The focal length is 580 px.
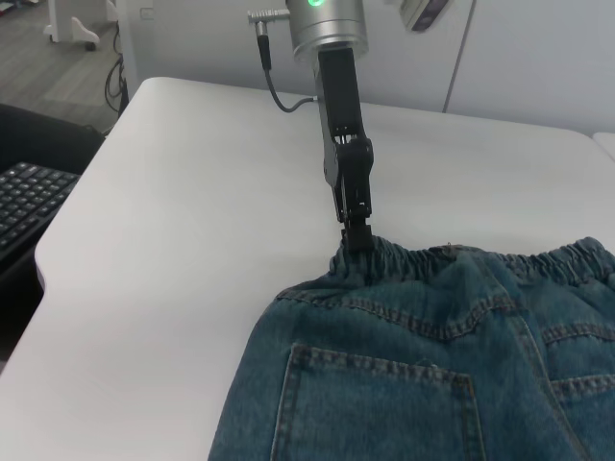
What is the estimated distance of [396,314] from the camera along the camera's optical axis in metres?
0.405

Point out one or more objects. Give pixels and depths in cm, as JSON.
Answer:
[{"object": "waistband", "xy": [480, 260], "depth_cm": 44.2}, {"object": "black keyboard", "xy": [30, 202], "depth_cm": 71.5}]

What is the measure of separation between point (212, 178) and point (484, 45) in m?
0.384

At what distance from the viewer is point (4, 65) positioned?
2545mm

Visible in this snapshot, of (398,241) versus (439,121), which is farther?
(439,121)

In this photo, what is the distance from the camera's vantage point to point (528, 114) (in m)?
0.765

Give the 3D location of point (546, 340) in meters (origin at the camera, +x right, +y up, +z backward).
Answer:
(0.158, -0.074, -0.399)

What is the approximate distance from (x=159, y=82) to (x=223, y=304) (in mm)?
433

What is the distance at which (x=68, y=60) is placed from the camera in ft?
8.794

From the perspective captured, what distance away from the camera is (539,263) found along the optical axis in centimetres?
46.8

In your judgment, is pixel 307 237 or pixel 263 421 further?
pixel 307 237

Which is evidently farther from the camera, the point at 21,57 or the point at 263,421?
the point at 21,57

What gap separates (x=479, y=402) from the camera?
34.7 cm

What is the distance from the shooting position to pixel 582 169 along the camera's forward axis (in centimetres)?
67.2

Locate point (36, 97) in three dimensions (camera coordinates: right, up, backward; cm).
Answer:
(-109.7, 53.4, -232.8)

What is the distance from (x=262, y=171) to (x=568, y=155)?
378 millimetres

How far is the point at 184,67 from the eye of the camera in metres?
0.763

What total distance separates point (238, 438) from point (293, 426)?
0.030 m
